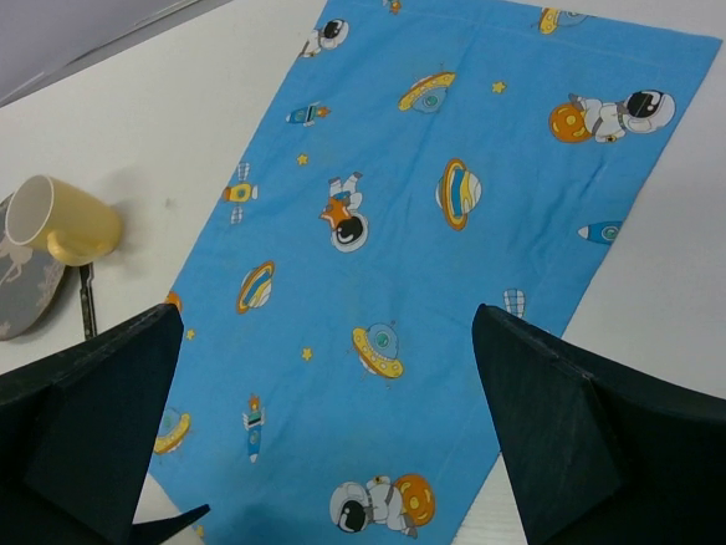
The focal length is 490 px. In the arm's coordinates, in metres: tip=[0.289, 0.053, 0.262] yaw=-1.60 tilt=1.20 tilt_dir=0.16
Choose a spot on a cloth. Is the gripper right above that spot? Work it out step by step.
Cloth: at (428, 197)
Going straight down, the gripper lands at: (479, 361)
Gap right in the image: about -0.030 m
Gap up in the image: about 0.139 m
Image right, in the arm's axes = (cos(yaw), sin(yaw)) = (cos(-1.60), sin(-1.60)) = (-0.029, -1.000)
Image up, in the arm's axes = (-sin(yaw), cos(yaw)) = (1.000, -0.029)
Move = gap right * image right + gap up * image up = -0.030 * (-0.029, -1.000) + 0.139 * (1.000, -0.029) = (0.140, 0.026) m
New position = tip + move = (0.289, 0.053) + (0.140, 0.026) = (0.429, 0.079) m
Length of the move = sqrt(0.140^2 + 0.026^2) = 0.142 m
Lined up (within 0.02 m)? 0.142 >= 0.02, so no
